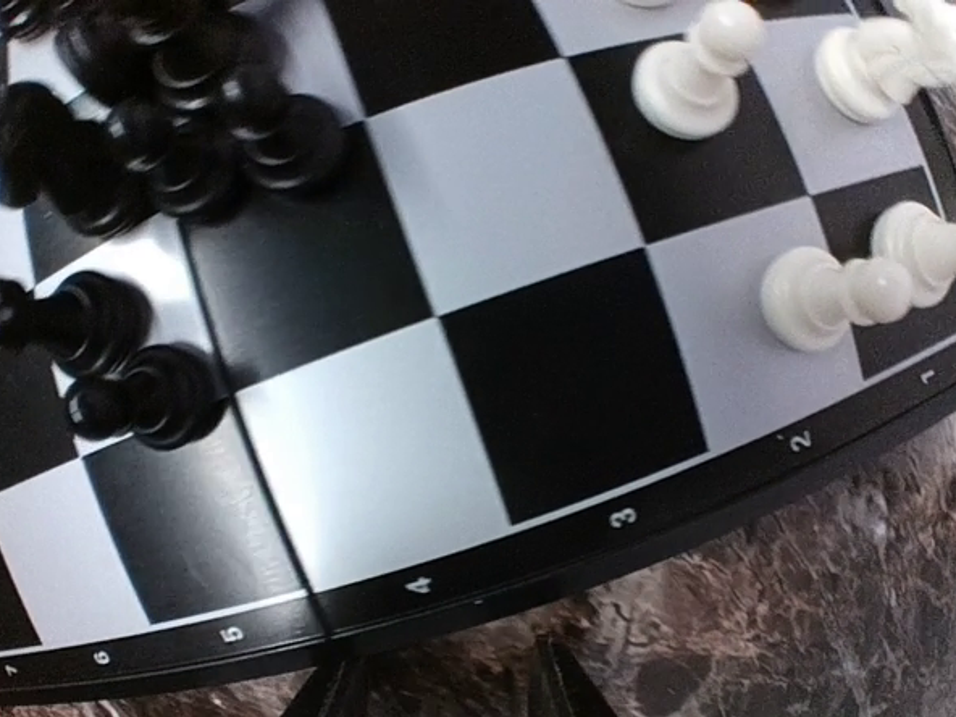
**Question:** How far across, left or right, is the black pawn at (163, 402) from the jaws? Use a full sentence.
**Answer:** The lateral move that lines the hand up with the black pawn at (163, 402) is 4.2 cm left.

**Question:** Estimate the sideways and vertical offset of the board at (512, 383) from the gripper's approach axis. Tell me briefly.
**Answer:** Shift 0.9 cm right and 5.3 cm up.

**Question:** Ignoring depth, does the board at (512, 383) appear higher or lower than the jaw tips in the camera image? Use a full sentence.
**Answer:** In the camera image, the board at (512, 383) appears higher than the jaw tips.

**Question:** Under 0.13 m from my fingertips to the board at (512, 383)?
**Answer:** Yes.

